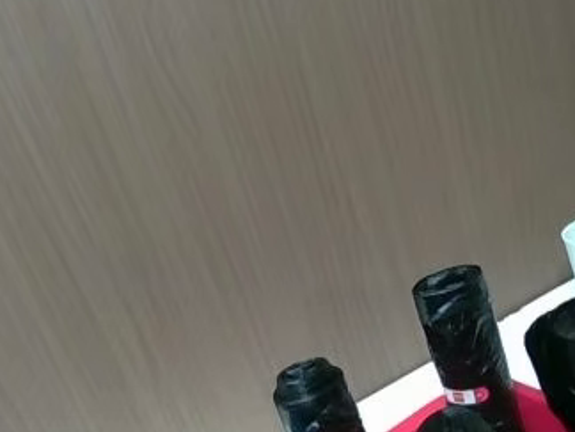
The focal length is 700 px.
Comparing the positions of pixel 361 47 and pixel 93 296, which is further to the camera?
pixel 361 47

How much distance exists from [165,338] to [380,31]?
1.029 ft

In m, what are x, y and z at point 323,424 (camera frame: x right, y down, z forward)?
(0.020, 0.113, 0.374)

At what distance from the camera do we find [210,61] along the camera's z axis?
21.62 inches

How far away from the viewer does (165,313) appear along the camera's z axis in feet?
1.842

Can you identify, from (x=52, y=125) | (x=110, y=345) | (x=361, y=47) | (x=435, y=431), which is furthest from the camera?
(x=361, y=47)

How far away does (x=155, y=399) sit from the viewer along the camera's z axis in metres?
0.567

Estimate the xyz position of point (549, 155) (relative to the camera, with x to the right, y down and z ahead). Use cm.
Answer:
(26.5, -6.1, 69.5)

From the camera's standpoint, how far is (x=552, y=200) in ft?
2.318

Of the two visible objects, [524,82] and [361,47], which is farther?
[524,82]

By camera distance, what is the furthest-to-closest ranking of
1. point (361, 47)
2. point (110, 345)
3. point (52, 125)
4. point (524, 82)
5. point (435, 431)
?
point (524, 82) > point (361, 47) > point (110, 345) > point (52, 125) > point (435, 431)

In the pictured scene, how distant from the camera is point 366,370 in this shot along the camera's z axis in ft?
2.122

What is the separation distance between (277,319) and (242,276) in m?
0.052

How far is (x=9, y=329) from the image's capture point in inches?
20.34

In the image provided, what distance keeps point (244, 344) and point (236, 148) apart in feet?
0.538

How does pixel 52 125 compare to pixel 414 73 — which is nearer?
pixel 52 125

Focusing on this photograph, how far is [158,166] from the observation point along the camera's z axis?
21.43 inches

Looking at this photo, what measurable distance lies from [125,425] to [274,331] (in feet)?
0.470

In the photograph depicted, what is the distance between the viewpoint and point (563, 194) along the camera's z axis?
2.333 ft

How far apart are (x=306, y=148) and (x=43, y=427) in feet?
0.989

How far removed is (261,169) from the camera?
0.577 m

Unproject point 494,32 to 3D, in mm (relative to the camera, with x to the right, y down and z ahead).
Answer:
(192, -170, 647)

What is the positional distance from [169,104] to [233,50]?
0.066 meters
